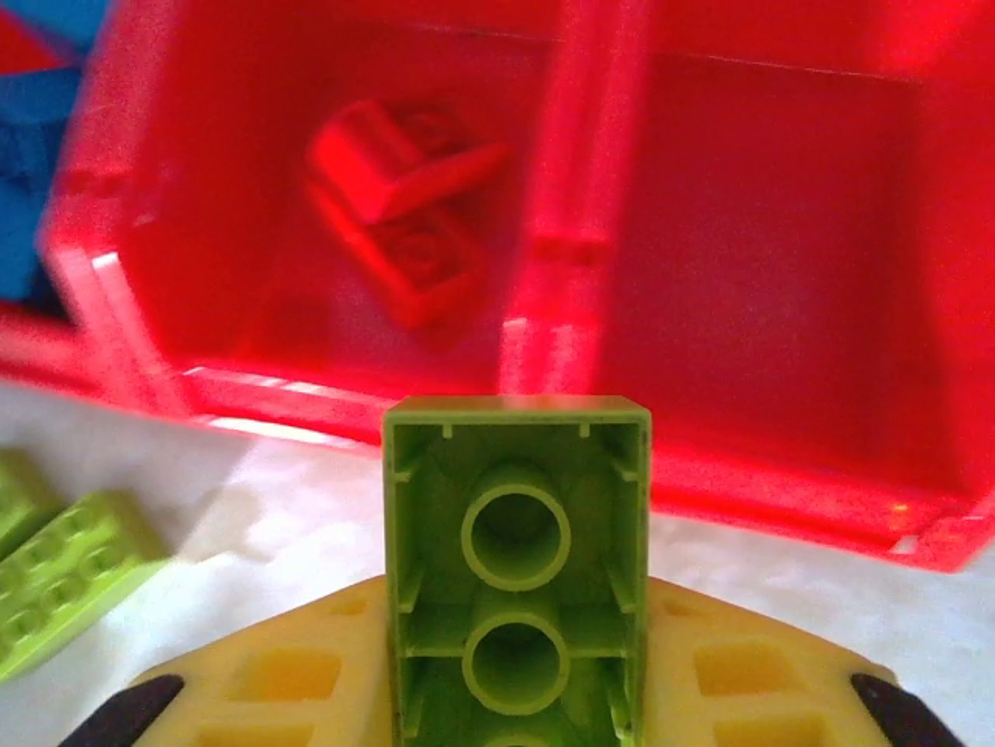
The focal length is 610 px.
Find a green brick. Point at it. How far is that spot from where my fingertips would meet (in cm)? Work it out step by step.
Where the fingertips would meet: at (501, 611), depth: about 9.3 cm
Green brick: at (495, 677), depth: about 7.6 cm
Forward = object depth - fingertip depth = 7.6 - 9.3 = -1.7 cm
Right of the fingertips: about -0.1 cm
Down from the fingertips: about 0.2 cm
Straight-line distance = sqrt(forward^2 + right^2 + down^2) = sqrt((-1.7)^2 + (-0.1)^2 + 0.2^2) = 1.7 cm
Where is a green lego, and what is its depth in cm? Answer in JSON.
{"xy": [28, 505], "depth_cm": 20.7}
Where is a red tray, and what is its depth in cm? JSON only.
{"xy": [731, 229], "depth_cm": 21.6}
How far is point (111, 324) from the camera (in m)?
0.169
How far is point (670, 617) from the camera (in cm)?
7.7
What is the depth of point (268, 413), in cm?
18.6
